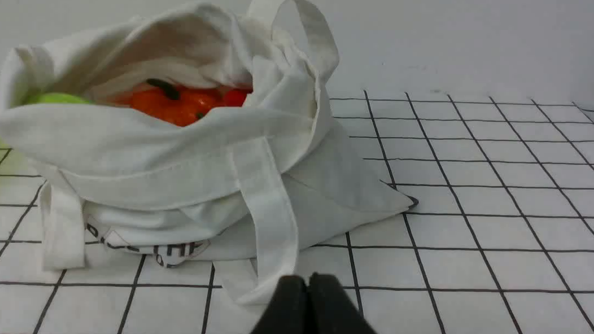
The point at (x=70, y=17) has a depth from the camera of 52.1 cm.
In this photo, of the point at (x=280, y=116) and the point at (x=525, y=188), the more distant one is the point at (x=525, y=188).
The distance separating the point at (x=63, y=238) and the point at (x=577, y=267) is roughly 35.6 cm.
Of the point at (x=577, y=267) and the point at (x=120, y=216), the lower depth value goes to the point at (x=120, y=216).
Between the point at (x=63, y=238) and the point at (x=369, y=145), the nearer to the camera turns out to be the point at (x=63, y=238).
